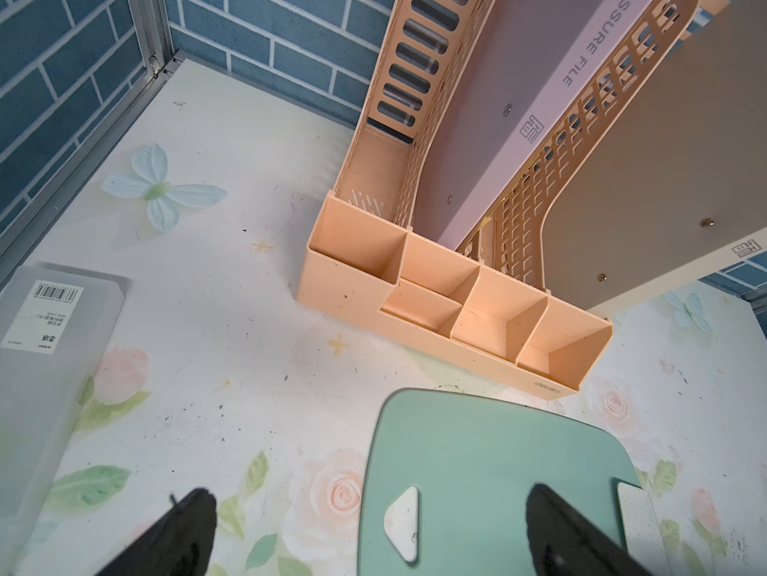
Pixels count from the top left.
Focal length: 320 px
How far is the pale green board at column 464, row 447 from the end effector fingertips, in m? -> Roughly 0.28 meters
How far the fingers are from the barcode label at column 61, row 293, in m? -> Roughly 0.31 meters
The peach file organiser at column 419, row 294 sideways from the fingers: how far, in m? -> Right: 0.05 meters
Along the approach direction, how far is the peach file organiser at column 419, row 294 past the fingertips, in m? -> Roughly 0.24 meters
